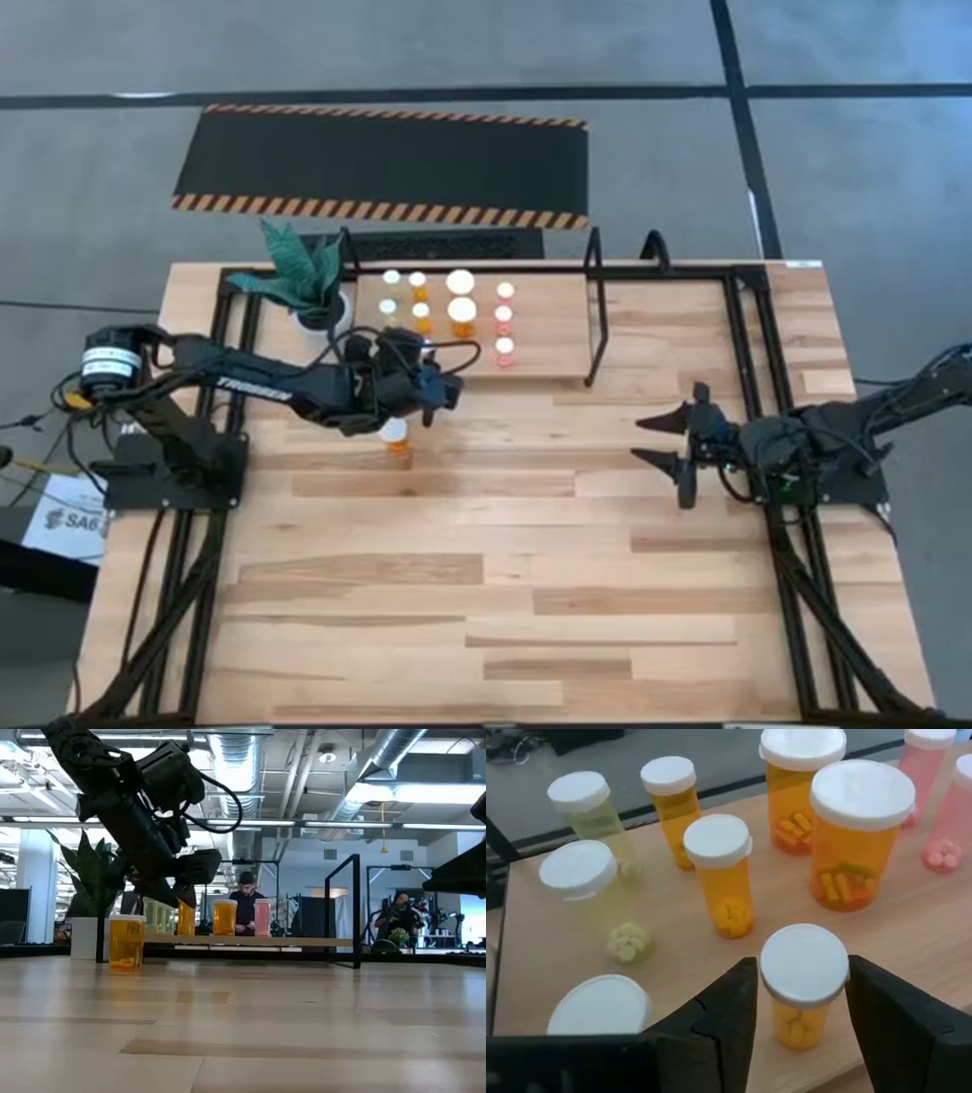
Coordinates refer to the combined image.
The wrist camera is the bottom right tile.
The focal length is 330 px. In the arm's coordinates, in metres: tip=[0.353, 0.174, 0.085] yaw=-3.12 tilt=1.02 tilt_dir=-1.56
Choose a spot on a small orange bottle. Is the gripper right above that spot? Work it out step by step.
Small orange bottle: at (804, 980)
Spot straight below the gripper: (801, 971)
Error right in the picture ~ 0.000 m
Error up in the picture ~ -0.009 m
Picture right, in the arm's axes = (cos(yaw), sin(yaw)) = (cos(-3.12), sin(-3.12)) = (-1.000, -0.022)
Picture up, in the arm's axes = (-sin(yaw), cos(yaw)) = (0.022, -1.000)
Move = error right * picture right + error up * picture up = 0.000 * (-1.000, -0.022) + (-0.009) * (0.022, -1.000) = (0.000, 0.009) m
Goal = tip + move = (0.353, 0.174) + (0.000, 0.009) = (0.353, 0.183) m
Distance to move = sqrt(0.000**2 + 0.009**2) = 0.009 m
Lined up (within 0.02 m)? 0.009 < 0.02, so yes
